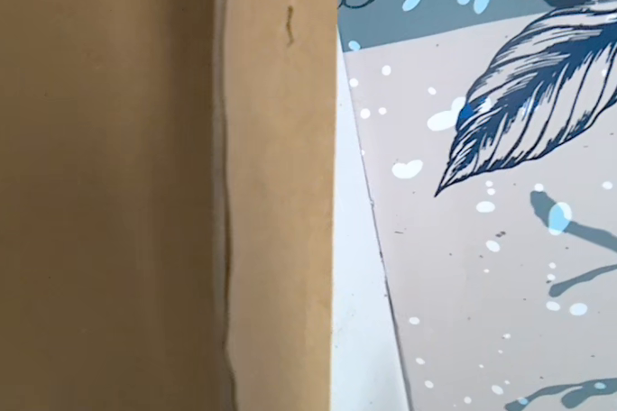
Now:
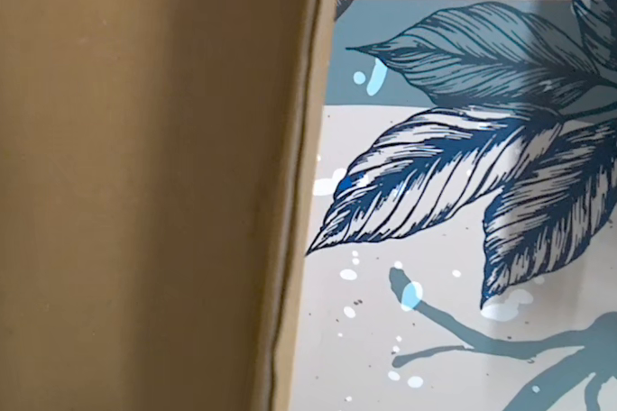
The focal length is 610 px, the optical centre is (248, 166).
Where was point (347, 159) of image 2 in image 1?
[464, 85]
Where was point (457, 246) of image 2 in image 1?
[604, 155]
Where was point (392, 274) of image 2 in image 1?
[534, 198]
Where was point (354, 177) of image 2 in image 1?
[475, 103]
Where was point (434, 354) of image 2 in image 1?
[595, 277]
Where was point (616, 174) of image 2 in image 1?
out of view
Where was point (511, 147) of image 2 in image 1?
out of view
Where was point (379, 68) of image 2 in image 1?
out of view
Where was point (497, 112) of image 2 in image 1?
out of view
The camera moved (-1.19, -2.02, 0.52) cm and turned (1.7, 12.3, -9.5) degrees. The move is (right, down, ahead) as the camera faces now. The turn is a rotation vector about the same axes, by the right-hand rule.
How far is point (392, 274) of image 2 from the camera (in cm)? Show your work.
Match in image 1: (534, 198)
Lens distortion: small, but non-square pixels can throw off triangulation
Depth ≈ 56.2 cm
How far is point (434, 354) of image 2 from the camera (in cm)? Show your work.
Match in image 1: (595, 277)
Lens distortion: small, but non-square pixels can throw off triangulation
Depth ≈ 57.2 cm
